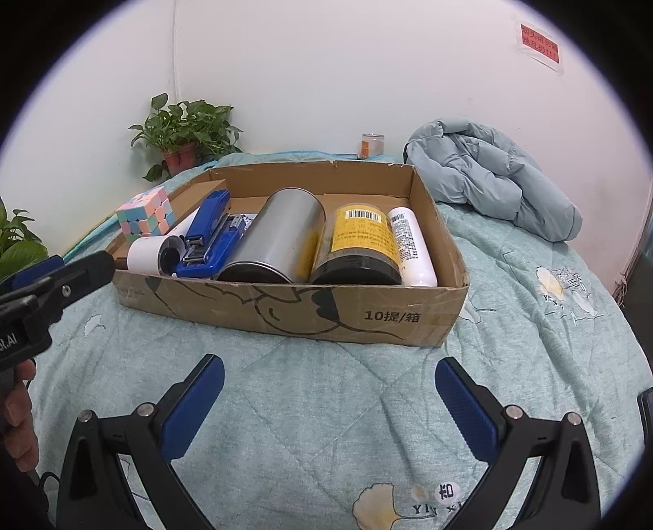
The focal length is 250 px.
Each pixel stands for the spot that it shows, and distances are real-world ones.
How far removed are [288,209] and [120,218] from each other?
10.02 inches

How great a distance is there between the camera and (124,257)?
24.5cm

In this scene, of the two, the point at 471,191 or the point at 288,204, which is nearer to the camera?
the point at 288,204

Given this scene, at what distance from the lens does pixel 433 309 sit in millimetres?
188

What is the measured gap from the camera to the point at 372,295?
0.185 meters

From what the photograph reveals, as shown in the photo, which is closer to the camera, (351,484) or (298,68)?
(351,484)

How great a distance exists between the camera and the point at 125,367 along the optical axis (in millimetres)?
189

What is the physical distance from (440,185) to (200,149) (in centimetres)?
91.7

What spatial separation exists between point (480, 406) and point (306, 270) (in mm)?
185

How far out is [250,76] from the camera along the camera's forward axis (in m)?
0.715

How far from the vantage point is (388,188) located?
45.6 centimetres

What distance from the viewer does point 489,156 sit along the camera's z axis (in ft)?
1.351

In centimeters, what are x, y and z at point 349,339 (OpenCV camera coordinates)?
(2.0, 5.4, 22.7)

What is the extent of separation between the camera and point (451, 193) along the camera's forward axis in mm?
454

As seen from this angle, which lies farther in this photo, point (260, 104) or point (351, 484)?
point (260, 104)

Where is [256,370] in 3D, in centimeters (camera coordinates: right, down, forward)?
(-6.5, 8.0, 20.7)

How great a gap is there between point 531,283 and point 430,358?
20.5 cm

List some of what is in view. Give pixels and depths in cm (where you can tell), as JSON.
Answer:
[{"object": "blue stapler", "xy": [214, 239], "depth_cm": 25.0}, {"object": "small glass jar", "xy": [372, 145]}, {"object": "yellow-labelled jar", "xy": [361, 245], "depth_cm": 19.8}, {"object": "shallow cardboard box", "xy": [367, 318], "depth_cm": 20.4}, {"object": "white bottle", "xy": [410, 245], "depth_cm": 26.2}, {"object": "potted plant", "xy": [186, 135], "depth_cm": 69.3}]
